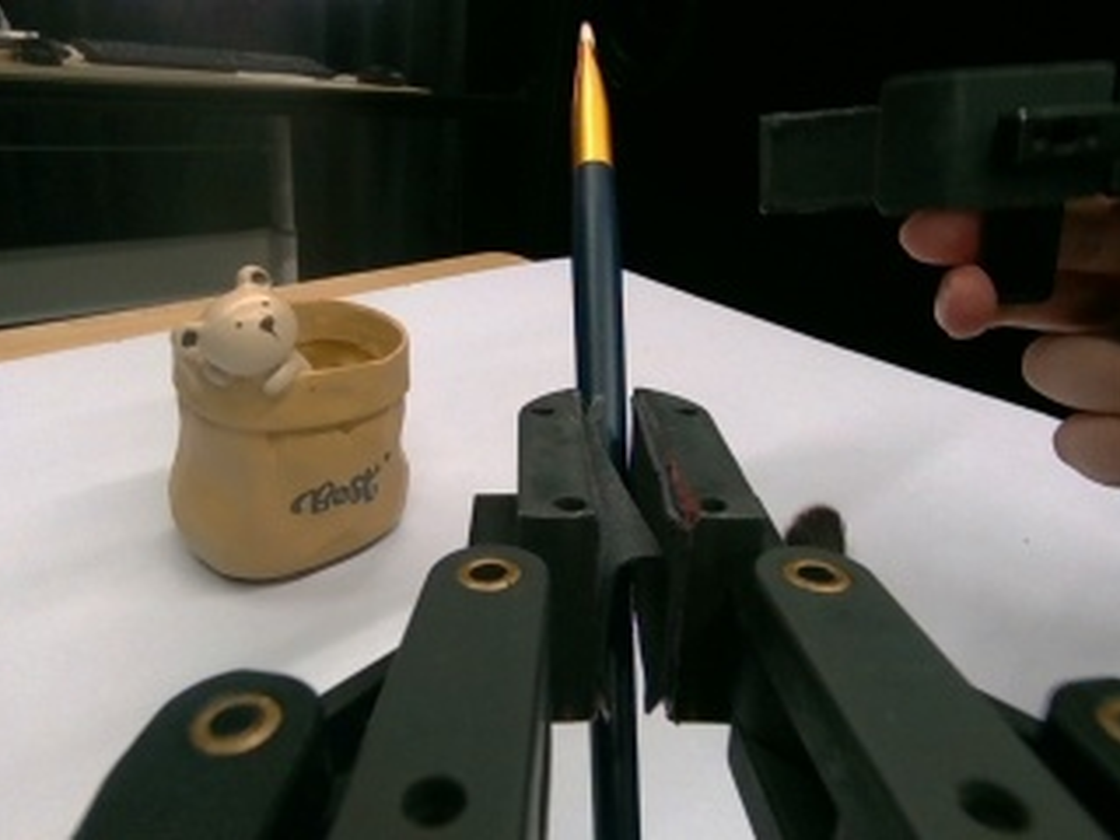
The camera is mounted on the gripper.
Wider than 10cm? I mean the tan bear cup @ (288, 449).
no
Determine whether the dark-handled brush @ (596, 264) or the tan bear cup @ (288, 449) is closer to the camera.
Of the two, the dark-handled brush @ (596, 264) and the tan bear cup @ (288, 449), the one nearest the camera is the dark-handled brush.
